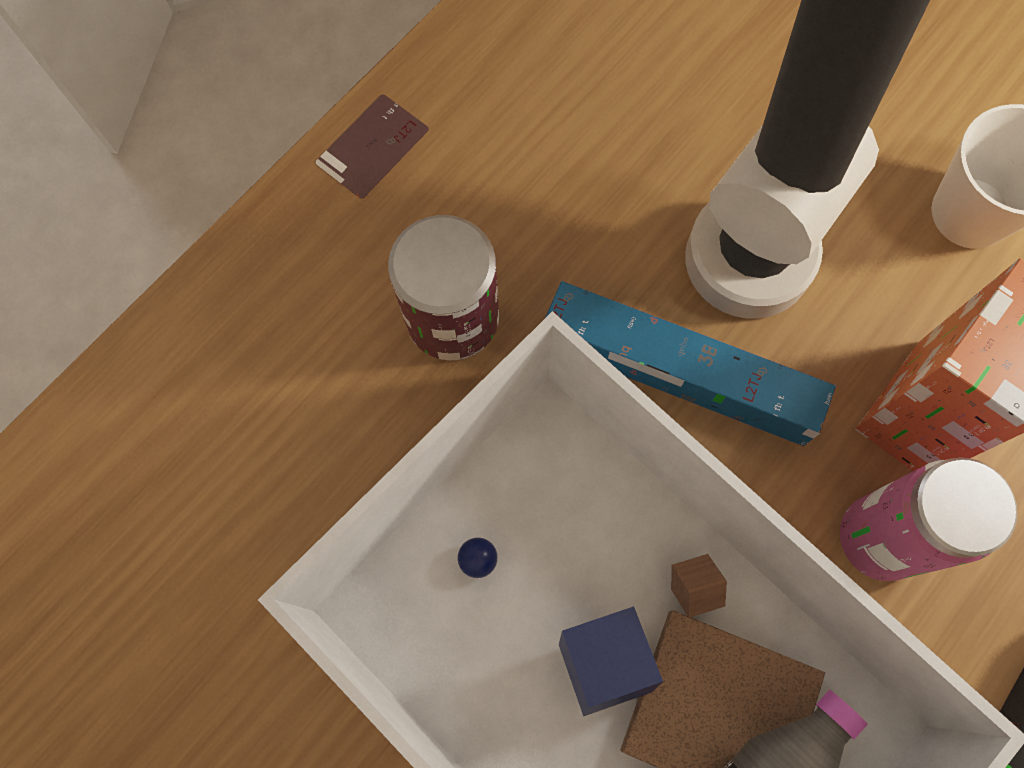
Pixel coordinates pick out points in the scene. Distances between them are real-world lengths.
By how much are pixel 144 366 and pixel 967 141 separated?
65.6 cm

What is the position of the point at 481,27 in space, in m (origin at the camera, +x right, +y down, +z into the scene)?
(-0.027, -0.312, 0.840)

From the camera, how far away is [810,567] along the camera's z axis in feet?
1.978

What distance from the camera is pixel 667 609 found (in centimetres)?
69.4

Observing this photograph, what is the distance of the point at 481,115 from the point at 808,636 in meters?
0.489

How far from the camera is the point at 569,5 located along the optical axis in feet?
2.774

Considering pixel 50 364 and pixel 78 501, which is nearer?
pixel 78 501

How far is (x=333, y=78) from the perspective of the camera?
1.612 meters

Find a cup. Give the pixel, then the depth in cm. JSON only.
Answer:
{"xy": [992, 173], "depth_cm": 77.7}

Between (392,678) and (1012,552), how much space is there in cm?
46.1

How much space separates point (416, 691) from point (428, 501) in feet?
0.444

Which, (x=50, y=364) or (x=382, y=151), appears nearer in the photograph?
(x=382, y=151)

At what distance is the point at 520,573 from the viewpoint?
0.702 meters

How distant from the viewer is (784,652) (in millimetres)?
684

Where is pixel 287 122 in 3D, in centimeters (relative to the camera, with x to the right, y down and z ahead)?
(-37.1, -43.2, 158.9)

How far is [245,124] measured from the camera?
5.213 ft

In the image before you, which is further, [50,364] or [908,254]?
[50,364]

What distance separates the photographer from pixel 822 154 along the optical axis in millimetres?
563
